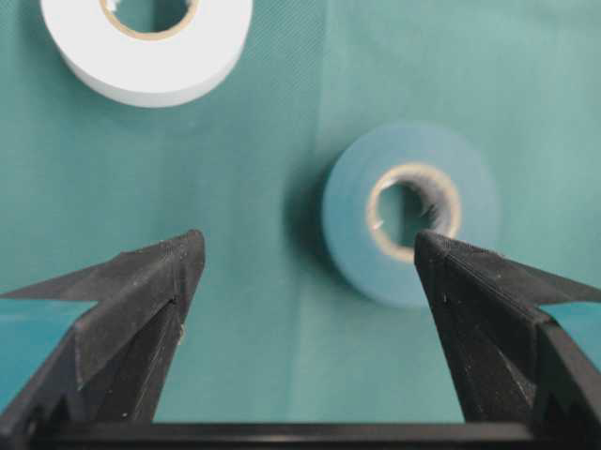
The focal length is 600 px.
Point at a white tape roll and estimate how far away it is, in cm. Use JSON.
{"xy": [167, 67], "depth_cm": 21.6}
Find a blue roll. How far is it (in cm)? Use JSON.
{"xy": [423, 157], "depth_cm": 23.3}
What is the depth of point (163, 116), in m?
0.233
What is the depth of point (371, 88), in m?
0.251
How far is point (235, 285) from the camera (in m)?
0.230
